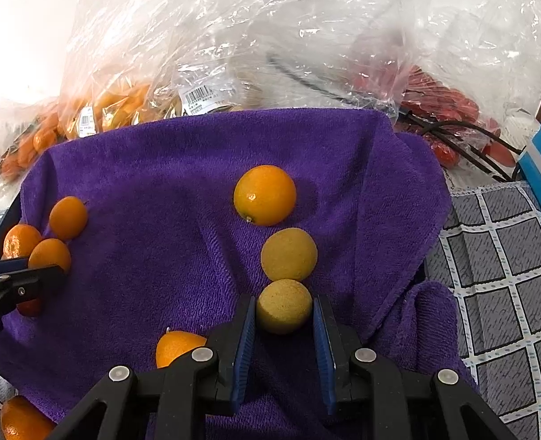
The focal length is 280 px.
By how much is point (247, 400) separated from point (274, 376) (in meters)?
0.017

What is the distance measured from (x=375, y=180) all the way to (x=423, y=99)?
4.29 inches

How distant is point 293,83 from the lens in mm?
204

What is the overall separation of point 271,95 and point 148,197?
0.408ft

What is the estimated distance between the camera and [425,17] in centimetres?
19.5

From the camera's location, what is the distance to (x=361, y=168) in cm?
15.9

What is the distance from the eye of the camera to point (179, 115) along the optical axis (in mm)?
218

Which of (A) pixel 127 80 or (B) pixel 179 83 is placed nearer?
(B) pixel 179 83

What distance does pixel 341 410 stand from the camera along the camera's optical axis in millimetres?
60

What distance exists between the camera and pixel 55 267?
0.136 m

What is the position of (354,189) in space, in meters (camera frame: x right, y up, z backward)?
(0.050, 0.018, -0.158)

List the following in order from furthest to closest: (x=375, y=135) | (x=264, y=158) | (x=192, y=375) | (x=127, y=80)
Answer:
1. (x=127, y=80)
2. (x=264, y=158)
3. (x=375, y=135)
4. (x=192, y=375)

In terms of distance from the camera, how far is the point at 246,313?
0.099 meters

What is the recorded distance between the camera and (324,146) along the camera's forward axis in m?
0.170

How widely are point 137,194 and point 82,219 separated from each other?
48mm

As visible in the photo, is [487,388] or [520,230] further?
[520,230]

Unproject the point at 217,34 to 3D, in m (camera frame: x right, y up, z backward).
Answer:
(-0.042, 0.143, -0.174)

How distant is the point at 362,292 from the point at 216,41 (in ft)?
0.653

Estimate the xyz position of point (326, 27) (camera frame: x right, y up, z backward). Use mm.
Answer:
(34, 122, -141)

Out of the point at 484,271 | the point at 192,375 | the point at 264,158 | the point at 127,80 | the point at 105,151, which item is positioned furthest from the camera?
the point at 127,80

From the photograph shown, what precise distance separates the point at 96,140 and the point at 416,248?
0.256 metres

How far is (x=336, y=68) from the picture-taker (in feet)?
0.567

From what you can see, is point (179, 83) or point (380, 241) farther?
point (179, 83)
